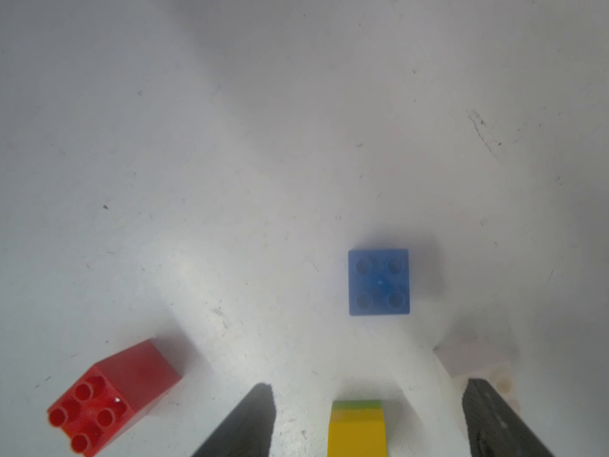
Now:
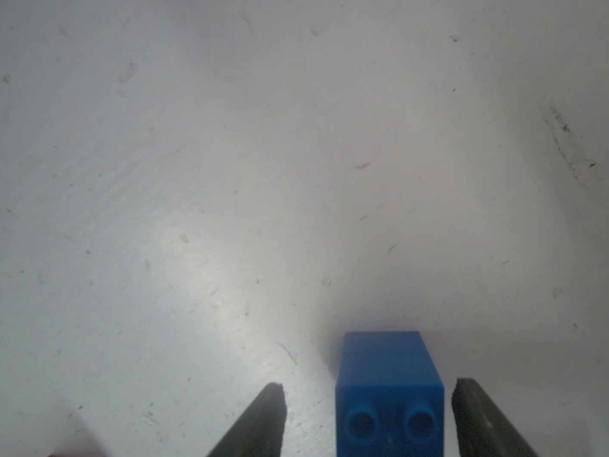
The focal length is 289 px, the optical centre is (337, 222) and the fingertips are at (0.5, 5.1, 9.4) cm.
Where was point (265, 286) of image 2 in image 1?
[299, 220]
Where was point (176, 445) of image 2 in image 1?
[236, 330]
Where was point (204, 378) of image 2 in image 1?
[256, 282]
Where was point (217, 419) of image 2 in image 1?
[264, 310]
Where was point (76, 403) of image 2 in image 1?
[169, 301]
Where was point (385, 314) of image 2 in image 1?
[375, 237]
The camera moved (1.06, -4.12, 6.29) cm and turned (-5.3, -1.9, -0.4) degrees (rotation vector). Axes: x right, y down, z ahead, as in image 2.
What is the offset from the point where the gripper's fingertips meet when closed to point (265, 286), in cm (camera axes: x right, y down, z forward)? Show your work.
In image 1: (299, 220)
Lens distortion: small
Without the rotation = (299, 220) rotated by (5.3, 1.9, 0.4) degrees = (309, 193)
Parallax in y = 193 - 286 = -93 px
Pixels from centre = 193 - 222 = -29 px
Depth = (focal length * move down - pixels from centre * move ahead) / parallax = (289 * (-4.12) - (-29) * 6.29) / (-93) = (-1190.68 - (-182.41)) / (-93) = -1008.27 / (-93) = 10.8 cm
Right of the camera = (x - centre x) * depth / focal length = (265 - 337) * 10.8 / 289 = -2.7 cm
Down from the camera = (y - centre y) * depth / focal length = (286 - 222) * 10.8 / 289 = 2.4 cm
From the fingertips = (right, down, depth) - fingertips = (-2.7, 2.4, 10.8) - (0.5, 5.1, 9.4) = (-3.2, -2.7, 1.4) cm
Between the fingers? no
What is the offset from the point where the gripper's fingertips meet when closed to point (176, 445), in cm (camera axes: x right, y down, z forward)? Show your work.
In image 1: (236, 330)
Lens distortion: small
Without the rotation = (236, 330) rotated by (5.3, 1.9, 0.4) degrees = (249, 299)
Parallax in y = 299 - 445 = -146 px
Pixels from centre = 299 - 222 = 77 px
Depth = (focal length * move down - pixels from centre * move ahead) / parallax = (289 * (-4.12) - 77 * 6.29) / (-146) = (-1190.68 - 484.33) / (-146) = -1675.01 / (-146) = 11.5 cm
Right of the camera ≈ -6.5 cm
Down from the camera ≈ 8.3 cm
From the fingertips = (right, down, depth) - fingertips = (-6.5, 8.3, 11.5) - (0.5, 5.1, 9.4) = (-7.0, 3.2, 2.1) cm
Between the fingers? no
